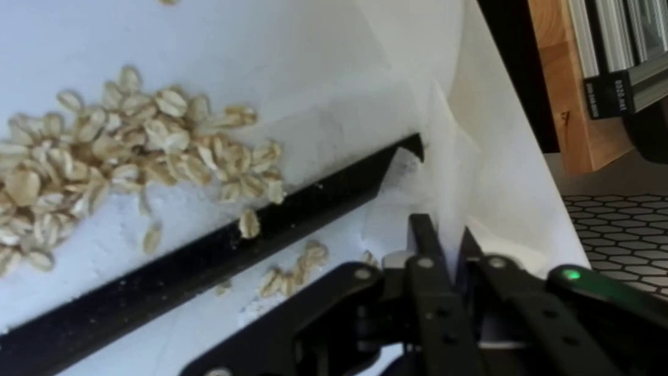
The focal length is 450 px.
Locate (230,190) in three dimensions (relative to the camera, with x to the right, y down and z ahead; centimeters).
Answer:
(-3.1, 0.1, 13.8)

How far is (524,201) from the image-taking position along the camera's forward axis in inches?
8.57

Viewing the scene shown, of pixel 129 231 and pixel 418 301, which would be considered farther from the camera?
pixel 129 231

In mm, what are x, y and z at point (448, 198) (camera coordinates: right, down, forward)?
(41, 4, 157)

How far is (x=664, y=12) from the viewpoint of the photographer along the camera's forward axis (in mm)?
383

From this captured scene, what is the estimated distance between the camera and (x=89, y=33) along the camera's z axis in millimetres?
124

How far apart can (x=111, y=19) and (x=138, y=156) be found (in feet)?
0.13

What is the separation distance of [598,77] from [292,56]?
0.32 m

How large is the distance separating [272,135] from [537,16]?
33.3 centimetres

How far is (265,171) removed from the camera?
144 mm

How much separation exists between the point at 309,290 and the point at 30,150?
0.08 meters

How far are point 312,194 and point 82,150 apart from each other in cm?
6.8

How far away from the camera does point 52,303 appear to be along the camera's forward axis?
11.4cm

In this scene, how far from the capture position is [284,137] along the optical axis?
149mm

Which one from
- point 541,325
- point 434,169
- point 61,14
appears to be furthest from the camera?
point 434,169

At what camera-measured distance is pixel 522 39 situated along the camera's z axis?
1.335ft

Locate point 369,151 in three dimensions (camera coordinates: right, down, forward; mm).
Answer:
(13, -13, 165)

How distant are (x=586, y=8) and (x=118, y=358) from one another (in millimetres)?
403

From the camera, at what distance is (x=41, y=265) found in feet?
0.37

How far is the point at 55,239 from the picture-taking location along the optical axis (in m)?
0.11

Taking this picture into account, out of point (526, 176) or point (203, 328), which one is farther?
point (526, 176)

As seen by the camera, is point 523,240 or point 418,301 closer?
point 418,301

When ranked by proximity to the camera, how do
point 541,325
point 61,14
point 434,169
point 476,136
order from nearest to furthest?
point 541,325 < point 61,14 < point 434,169 < point 476,136
